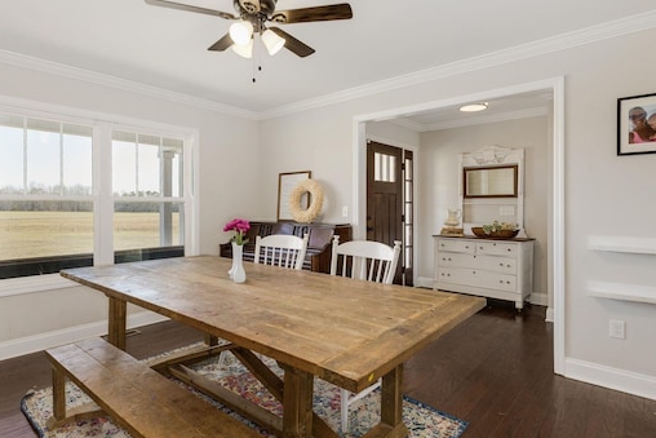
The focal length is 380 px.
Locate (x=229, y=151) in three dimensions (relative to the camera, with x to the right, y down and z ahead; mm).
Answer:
(-1233, -830, 4668)

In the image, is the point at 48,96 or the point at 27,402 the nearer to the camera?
the point at 27,402

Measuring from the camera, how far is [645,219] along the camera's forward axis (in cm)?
255

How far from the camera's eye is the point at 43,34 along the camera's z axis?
265 centimetres

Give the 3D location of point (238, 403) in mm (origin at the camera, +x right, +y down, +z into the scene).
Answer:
(-498, 1020, 2067)

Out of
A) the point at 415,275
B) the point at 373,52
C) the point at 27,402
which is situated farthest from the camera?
the point at 415,275

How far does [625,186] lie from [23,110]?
15.2 ft

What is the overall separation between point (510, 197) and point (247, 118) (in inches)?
141

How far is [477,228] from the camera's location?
16.1 feet

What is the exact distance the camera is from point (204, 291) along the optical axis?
1.90 metres

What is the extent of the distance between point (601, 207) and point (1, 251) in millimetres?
4666

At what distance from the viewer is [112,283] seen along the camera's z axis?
208cm

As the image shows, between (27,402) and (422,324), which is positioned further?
(27,402)

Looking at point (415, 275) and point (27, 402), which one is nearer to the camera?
point (27, 402)

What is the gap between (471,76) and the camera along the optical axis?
3.25 metres

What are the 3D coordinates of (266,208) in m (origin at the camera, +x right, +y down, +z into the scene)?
(-0.81, -0.13, 4.93)

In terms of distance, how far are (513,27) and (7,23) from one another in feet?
11.3

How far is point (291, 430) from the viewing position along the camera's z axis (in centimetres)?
145

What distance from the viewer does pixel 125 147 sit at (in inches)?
150

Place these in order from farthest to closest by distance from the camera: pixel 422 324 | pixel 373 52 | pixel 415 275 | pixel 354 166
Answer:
pixel 415 275 → pixel 354 166 → pixel 373 52 → pixel 422 324

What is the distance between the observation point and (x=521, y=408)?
2.35 metres

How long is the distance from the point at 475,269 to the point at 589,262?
207 centimetres

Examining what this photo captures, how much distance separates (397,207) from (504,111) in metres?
1.83
